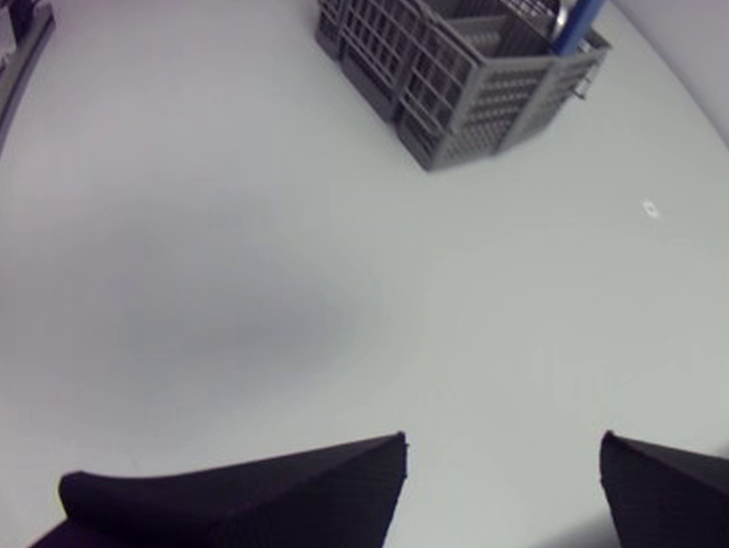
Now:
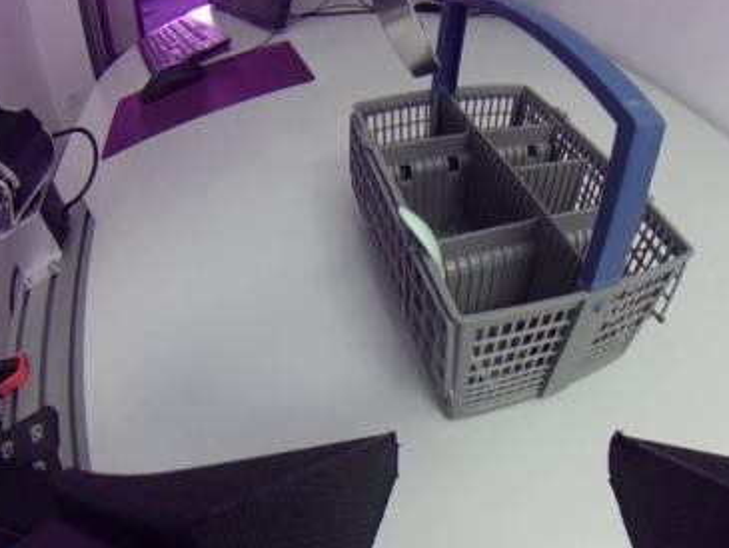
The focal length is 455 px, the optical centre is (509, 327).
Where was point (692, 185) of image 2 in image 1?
[614, 97]
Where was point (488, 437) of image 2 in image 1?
[304, 241]
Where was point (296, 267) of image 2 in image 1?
[200, 68]
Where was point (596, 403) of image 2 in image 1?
[421, 240]
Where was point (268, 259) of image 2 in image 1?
[180, 58]
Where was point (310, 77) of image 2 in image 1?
out of view
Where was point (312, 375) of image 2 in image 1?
[175, 157]
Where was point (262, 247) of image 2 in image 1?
[180, 48]
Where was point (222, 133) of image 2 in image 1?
out of view
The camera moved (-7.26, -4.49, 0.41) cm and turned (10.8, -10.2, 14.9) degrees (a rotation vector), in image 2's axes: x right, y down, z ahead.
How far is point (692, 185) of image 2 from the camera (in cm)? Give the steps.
Same point in image 1: (614, 97)
Lens distortion: too large to triangulate
Depth by eye ≈ 51.3 cm
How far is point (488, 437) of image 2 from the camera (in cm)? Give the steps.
Same point in image 1: (304, 241)
Lens distortion: too large to triangulate
Depth by eye ≈ 29.1 cm
